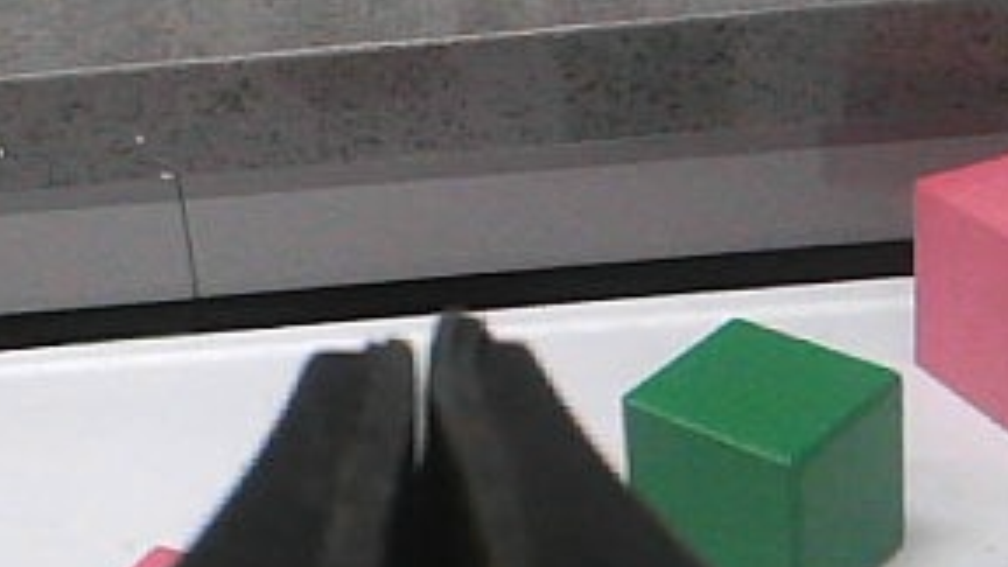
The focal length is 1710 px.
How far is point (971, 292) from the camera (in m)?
0.47
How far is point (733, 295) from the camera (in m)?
0.56
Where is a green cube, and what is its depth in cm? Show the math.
Position in the image: (757, 435)
Endpoints: (686, 351), (886, 557)
Size in the image = sqrt((886 - 686)^2 + (557 - 351)^2) = 287 px
Actual size ≈ 6.8 cm
Distance from the camera = focal length * actual size / size in the image = 1710 * 6.8 / 287 = 40.5 cm
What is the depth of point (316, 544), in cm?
9.0
